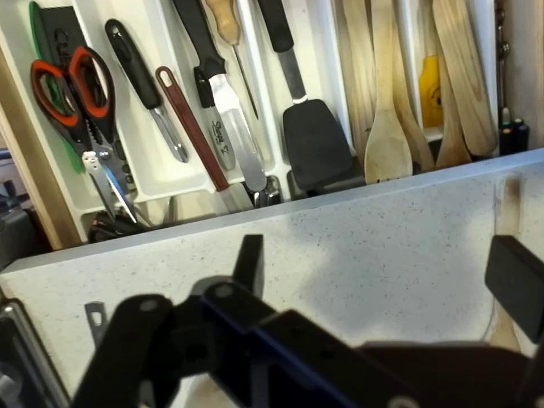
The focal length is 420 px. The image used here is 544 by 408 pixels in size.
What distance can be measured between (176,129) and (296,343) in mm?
527

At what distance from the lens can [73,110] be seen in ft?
1.78

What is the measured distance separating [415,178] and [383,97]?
0.14m

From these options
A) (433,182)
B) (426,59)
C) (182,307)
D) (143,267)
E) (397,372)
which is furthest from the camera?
(426,59)

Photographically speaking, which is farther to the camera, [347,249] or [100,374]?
[347,249]

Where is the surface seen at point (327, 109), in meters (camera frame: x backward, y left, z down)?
(-0.576, -0.077, -0.132)

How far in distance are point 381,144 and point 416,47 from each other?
13.0 centimetres

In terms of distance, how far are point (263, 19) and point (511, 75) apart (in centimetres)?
32.3

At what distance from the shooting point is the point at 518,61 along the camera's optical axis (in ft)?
1.59

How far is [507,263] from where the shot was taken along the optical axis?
5.58 inches

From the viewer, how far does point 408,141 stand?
54.5 cm

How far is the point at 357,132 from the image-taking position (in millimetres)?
571

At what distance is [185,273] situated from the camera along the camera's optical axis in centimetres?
47.1

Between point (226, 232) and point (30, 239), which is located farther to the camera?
point (30, 239)

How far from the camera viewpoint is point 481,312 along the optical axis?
470 mm

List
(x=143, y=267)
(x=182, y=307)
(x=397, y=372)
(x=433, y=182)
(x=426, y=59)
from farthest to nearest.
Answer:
(x=426, y=59) → (x=143, y=267) → (x=433, y=182) → (x=182, y=307) → (x=397, y=372)

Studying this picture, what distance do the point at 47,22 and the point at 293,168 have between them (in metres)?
0.36

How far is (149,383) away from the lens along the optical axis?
8.7cm

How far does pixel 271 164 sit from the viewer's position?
595 millimetres

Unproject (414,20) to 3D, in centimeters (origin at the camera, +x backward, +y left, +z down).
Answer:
(-51.9, -18.1, -23.3)

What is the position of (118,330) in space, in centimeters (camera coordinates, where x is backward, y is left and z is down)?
(-10.0, 3.6, 3.0)

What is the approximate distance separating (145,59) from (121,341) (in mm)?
528

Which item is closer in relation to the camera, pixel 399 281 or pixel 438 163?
pixel 399 281
